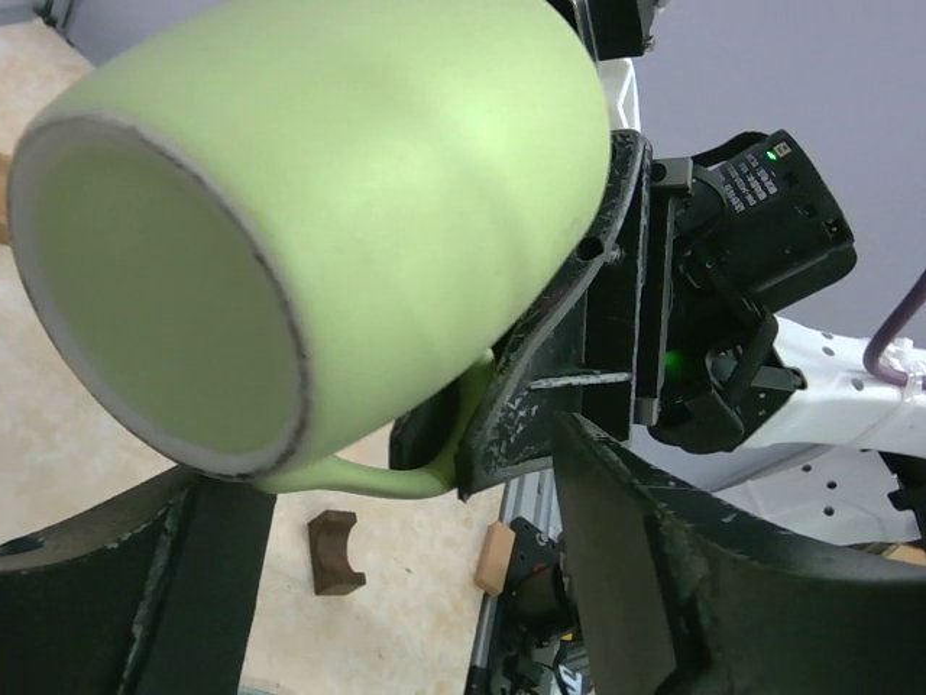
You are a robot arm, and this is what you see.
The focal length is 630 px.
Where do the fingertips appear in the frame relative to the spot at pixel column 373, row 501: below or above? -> In the frame, the fingertips are above the spot at pixel column 373, row 501.
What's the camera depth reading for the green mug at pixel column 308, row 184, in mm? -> That's 76 mm.
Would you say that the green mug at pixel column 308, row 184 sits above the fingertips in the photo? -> Yes.
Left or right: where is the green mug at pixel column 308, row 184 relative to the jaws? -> Looks like left.
